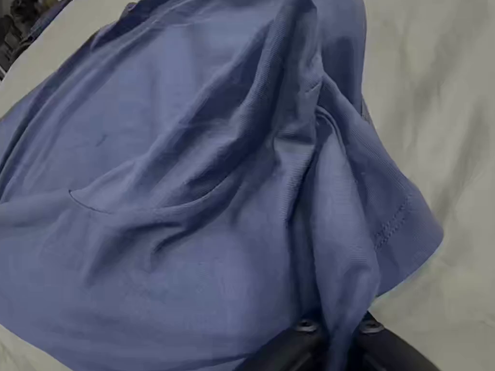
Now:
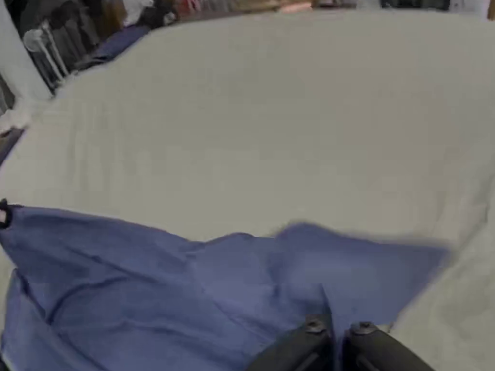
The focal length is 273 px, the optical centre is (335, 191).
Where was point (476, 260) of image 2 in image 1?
out of view
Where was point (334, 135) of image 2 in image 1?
out of view
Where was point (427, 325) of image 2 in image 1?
[440, 182]
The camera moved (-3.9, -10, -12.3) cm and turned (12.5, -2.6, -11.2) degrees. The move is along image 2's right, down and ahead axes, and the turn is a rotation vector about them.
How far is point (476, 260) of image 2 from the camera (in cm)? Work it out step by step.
In image 1: out of view, so can't triangulate
Depth by eye ≈ 26.7 cm
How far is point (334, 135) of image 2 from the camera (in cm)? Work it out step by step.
In image 1: out of view, so can't triangulate
Depth by eye ≈ 38.9 cm
